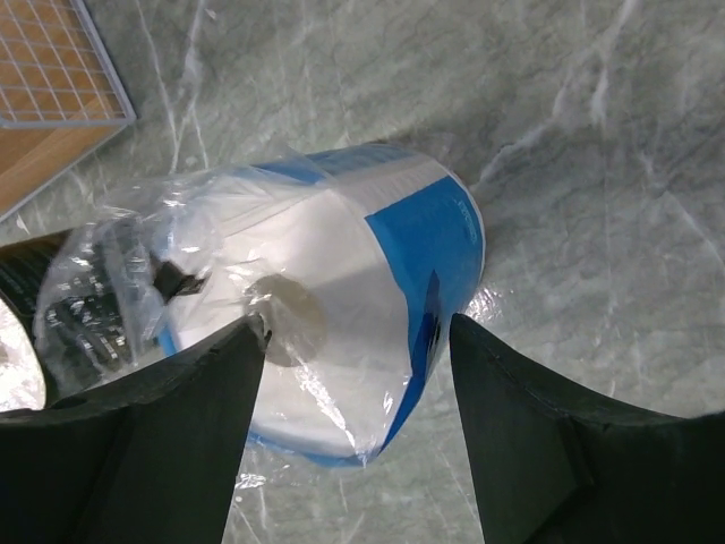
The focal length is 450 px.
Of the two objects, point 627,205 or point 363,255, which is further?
point 627,205

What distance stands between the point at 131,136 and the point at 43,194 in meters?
0.12

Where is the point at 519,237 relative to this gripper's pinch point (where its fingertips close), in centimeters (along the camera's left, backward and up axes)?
(-7.7, -6.6, 3.4)

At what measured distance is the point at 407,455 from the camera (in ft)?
0.94

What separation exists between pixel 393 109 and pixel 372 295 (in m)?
0.13

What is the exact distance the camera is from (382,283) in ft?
0.42

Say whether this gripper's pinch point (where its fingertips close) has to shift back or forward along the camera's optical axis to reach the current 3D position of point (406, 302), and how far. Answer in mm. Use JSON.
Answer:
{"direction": "back", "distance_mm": 19}

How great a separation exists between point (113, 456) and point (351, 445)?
0.307 ft

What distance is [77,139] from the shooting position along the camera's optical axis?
0.956ft

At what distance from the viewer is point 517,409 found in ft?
0.26

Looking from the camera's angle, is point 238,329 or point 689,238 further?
point 689,238

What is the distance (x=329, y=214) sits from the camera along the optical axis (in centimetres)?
12.3

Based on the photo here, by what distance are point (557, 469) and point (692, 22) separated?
186 mm

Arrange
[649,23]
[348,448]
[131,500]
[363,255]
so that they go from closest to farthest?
[131,500]
[363,255]
[348,448]
[649,23]

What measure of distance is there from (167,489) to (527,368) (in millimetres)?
75

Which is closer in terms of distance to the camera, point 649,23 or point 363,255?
point 363,255

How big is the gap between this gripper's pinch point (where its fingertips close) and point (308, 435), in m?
0.04

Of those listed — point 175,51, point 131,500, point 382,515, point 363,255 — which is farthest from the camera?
point 382,515

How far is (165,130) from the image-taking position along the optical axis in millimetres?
278

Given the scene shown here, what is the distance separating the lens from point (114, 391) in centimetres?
8.3

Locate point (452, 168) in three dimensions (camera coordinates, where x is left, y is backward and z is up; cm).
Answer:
(-4.0, -21.7, 4.9)

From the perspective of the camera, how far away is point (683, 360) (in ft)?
0.67

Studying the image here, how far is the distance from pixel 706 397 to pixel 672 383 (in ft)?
0.05

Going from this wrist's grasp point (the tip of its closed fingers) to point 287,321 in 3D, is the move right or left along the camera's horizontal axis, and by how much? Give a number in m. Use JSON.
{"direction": "left", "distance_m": 0.020}

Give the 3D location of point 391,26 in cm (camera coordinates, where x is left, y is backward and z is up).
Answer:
(-1.0, -20.8, 11.4)

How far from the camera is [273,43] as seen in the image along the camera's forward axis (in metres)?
0.23

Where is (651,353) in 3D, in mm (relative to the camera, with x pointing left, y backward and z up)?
(-133, -208, -39)
